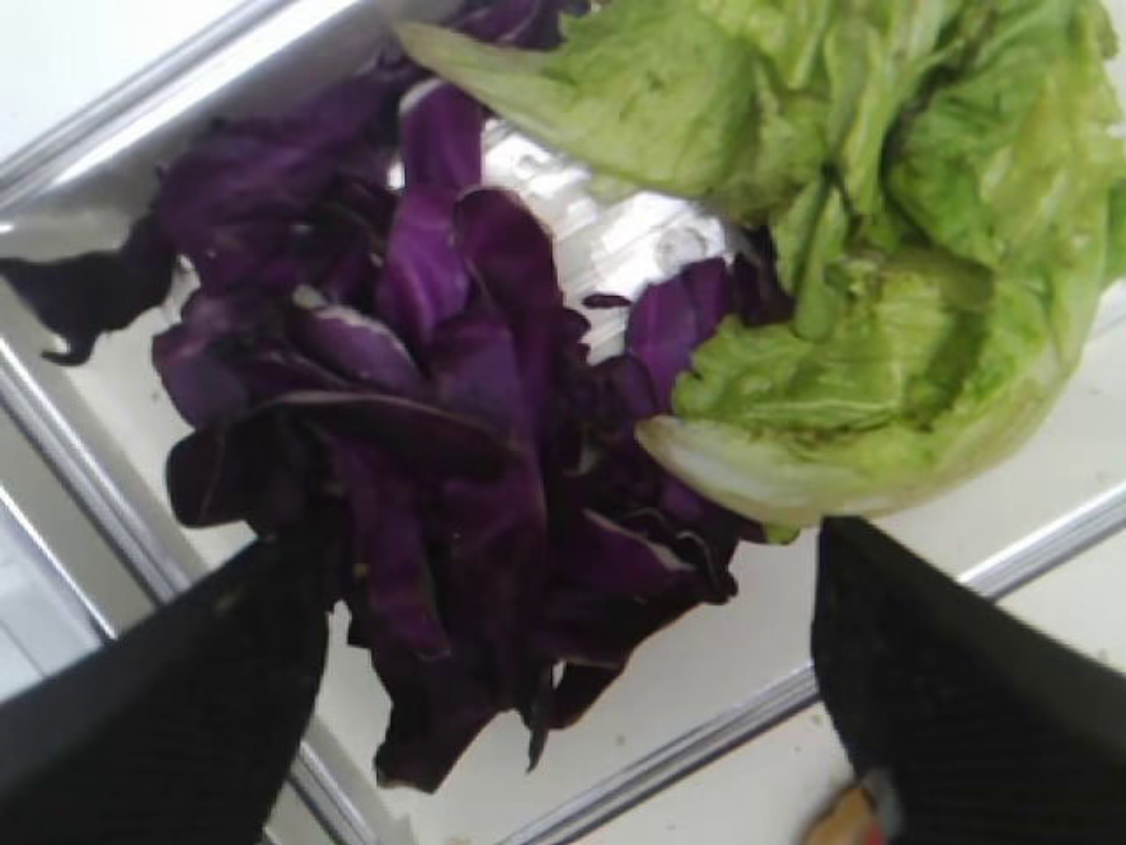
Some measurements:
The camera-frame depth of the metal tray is 19 cm.
